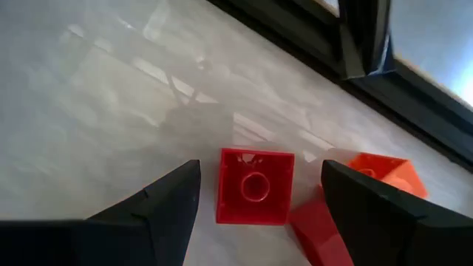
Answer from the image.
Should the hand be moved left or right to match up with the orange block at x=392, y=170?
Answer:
Should be right.
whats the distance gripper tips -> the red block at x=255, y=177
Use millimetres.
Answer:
It measures 4 millimetres.
